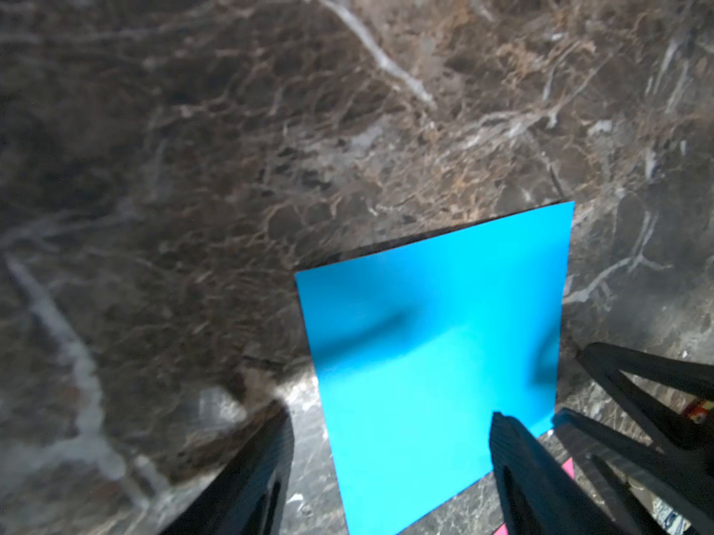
- Is the blue paper at column 434, row 318 leftward or rightward of the gripper?
- Right.
- How far ahead of the fingertips, in the direction they point, is the blue paper at column 434, row 318? (in centimetres)
- 2.8 centimetres.
- Is moving up or moving down in the wrist cam view what aims the gripper at the blue paper at column 434, row 318?
- Up.
